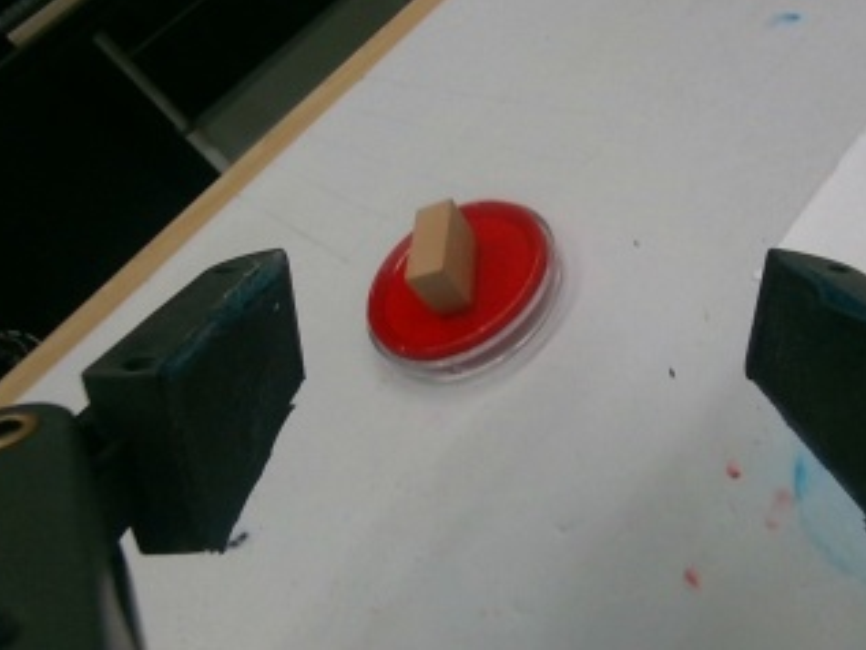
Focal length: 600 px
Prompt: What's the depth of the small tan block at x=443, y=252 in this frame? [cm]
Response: approximately 20.0 cm

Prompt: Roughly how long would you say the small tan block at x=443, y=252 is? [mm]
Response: approximately 41 mm

